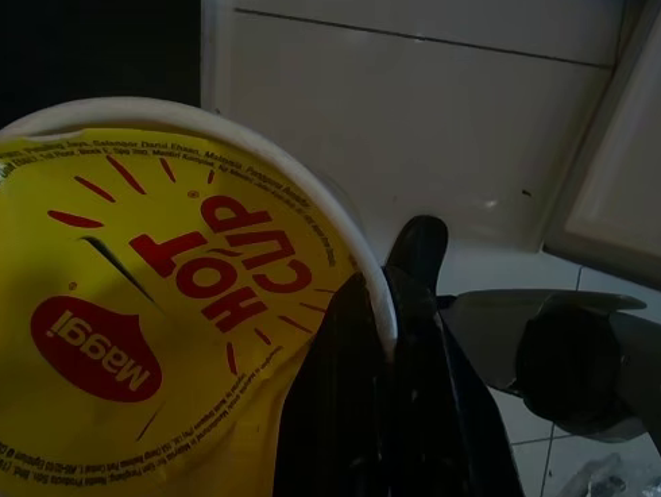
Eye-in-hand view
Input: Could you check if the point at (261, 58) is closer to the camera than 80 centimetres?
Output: Yes
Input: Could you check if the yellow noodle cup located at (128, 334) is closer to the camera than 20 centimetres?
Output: Yes
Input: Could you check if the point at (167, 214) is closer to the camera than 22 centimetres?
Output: Yes
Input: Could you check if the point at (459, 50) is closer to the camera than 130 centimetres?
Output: Yes
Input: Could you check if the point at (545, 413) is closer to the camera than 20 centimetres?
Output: No
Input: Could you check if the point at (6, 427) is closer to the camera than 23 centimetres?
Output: Yes
